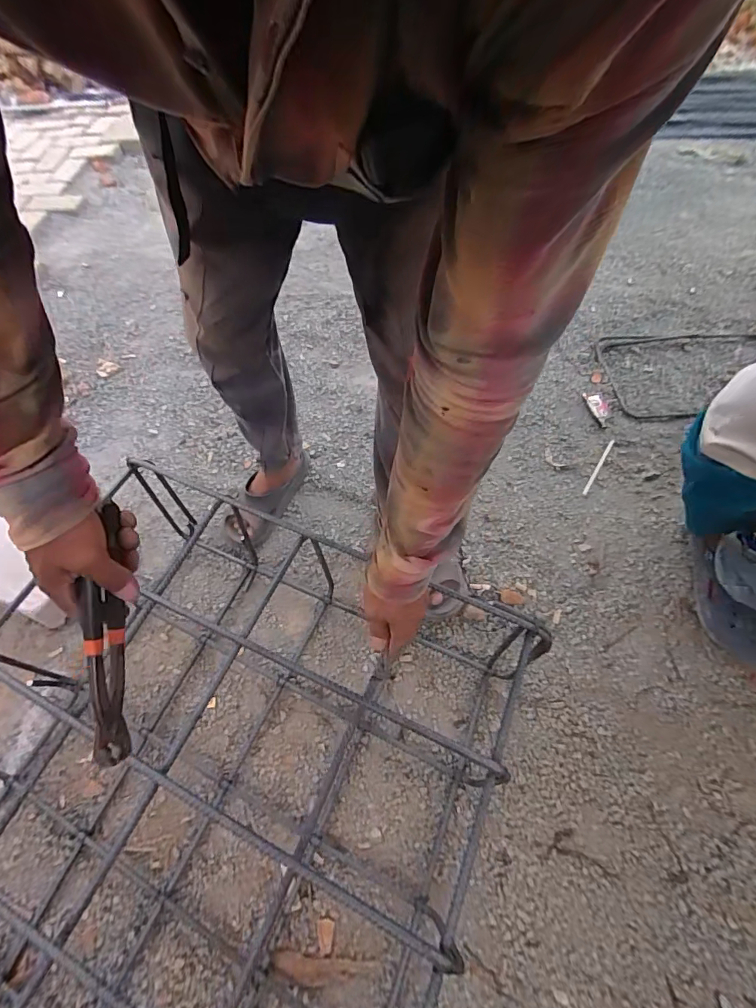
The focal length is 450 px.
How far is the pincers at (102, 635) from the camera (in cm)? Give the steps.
Edge pixels: (100, 509), (122, 761)
Real size ≈ 21.9 cm
Size in pixels = sqrt((122 - 100)^2 + (761 - 509)^2) = 253 px
Depth = focal length * real size / size in pixels = 450 * 21.9 / 253 = 39.0 cm
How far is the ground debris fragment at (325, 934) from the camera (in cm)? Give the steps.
Edge pixels: (325, 917), (325, 956)
Real size ≈ 5.4 cm
Size in pixels = 956 - 917 = 39 px
Depth = focal length * real size / size in pixels = 450 * 5.4 / 39 = 62.3 cm
